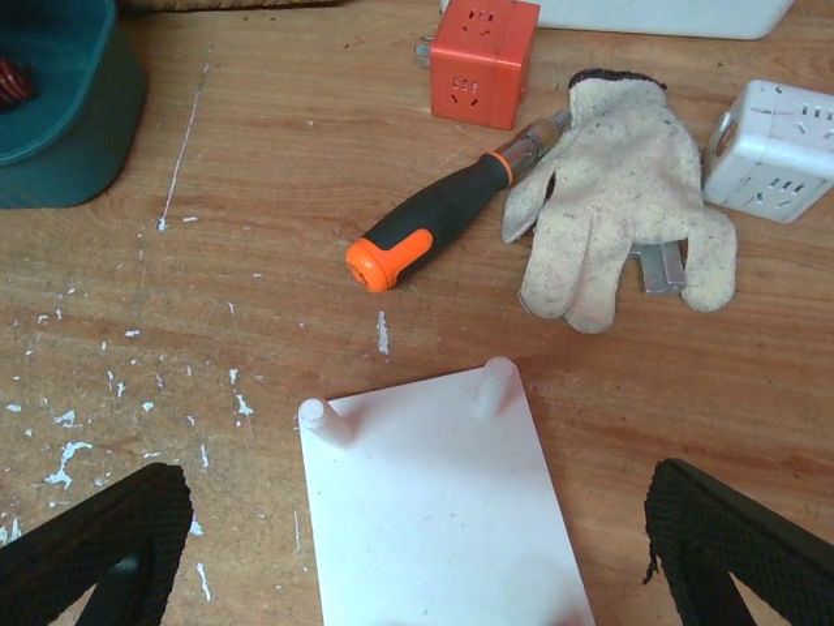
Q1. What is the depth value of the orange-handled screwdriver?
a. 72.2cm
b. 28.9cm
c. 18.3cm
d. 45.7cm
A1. b

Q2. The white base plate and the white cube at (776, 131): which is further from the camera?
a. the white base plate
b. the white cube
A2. b

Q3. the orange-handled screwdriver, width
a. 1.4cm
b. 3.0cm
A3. b

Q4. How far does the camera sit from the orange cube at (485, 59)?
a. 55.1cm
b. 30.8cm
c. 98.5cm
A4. b

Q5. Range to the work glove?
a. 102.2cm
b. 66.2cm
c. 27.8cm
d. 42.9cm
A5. c

